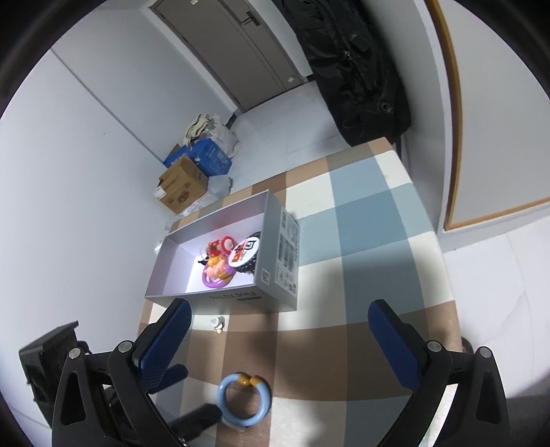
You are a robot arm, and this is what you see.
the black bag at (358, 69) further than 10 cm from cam Yep.
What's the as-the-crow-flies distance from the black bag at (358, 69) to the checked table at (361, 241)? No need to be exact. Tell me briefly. It comes to 30 cm.
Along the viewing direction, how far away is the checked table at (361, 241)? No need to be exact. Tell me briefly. About 18 cm from the camera.
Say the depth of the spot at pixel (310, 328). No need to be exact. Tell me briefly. I'd estimate 16 cm.
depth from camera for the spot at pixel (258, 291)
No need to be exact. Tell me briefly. I'd say 15 cm.
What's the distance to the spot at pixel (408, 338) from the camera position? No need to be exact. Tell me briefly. 7 cm or so.
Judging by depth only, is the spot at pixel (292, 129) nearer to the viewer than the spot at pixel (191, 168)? Nope.
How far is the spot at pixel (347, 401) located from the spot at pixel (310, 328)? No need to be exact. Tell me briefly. 7 cm or so.
